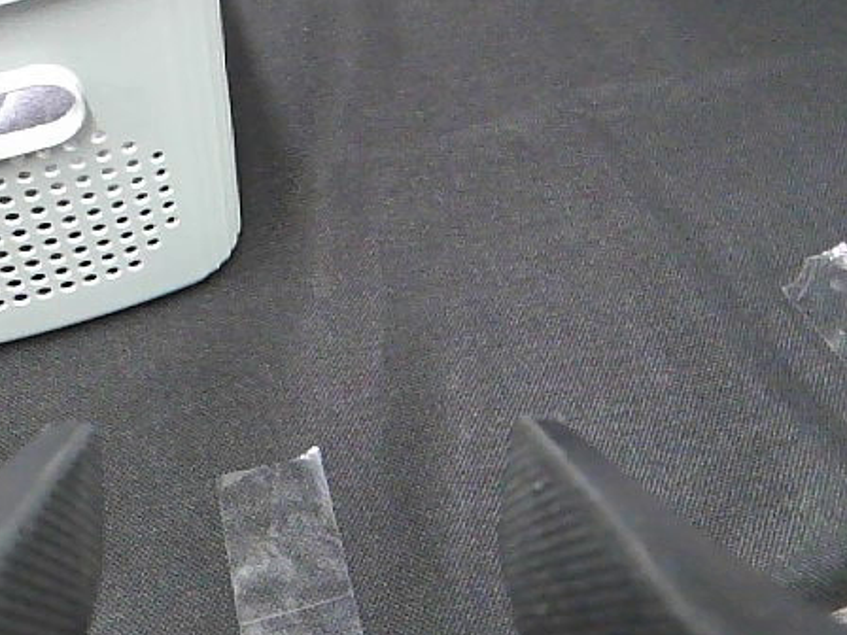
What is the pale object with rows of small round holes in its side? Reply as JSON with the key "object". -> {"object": "plastic basket"}
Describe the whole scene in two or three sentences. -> A robot gripper with two dark, ridged fingers is held over a surface covered in dark grey woven fabric. A pale perforated plastic container sits at the upper left, and pieces of clear tape or film lie on the fabric near the bottom and at the right edge.
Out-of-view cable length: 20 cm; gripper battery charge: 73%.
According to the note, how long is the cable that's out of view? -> The out-of-view cable is 20 cm long.
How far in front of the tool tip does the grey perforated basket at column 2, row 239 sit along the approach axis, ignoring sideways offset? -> approx. 25.1 cm
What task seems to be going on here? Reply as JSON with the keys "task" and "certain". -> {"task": "unclear; the gripper is open over a fabric-covered surface, perhaps for picking or placing something", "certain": false}
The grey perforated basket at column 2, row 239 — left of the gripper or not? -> yes
